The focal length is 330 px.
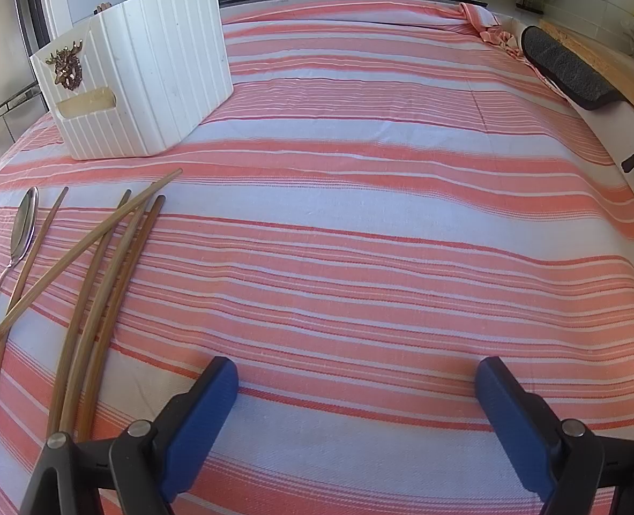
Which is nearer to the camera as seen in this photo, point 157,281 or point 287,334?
point 287,334

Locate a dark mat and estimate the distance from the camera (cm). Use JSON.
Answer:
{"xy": [569, 74], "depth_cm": 21.5}

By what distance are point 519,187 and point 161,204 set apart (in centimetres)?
21.3

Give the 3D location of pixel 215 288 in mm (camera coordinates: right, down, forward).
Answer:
(-46, 14, 143)

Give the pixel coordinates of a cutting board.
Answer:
(623, 74)

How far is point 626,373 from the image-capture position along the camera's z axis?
0.084 meters

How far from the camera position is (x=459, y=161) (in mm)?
181

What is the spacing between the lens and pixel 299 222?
0.534 ft

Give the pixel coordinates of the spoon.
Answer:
(21, 229)

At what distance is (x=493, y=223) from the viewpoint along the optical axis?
0.487ft

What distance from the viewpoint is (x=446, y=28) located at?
1.369 ft

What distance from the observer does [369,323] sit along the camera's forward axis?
0.124m

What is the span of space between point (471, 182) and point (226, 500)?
0.629ft

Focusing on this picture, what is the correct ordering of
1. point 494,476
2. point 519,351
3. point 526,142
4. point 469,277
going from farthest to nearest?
point 526,142, point 469,277, point 519,351, point 494,476

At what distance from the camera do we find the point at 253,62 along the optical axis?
1.128ft

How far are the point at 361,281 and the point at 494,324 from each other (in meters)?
0.059

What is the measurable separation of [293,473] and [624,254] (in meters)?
0.185

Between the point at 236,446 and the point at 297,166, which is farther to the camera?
the point at 297,166

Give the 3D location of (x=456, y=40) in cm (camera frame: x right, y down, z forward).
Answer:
(19.9, -33.2, 38.5)

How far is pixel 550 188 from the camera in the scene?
154 mm
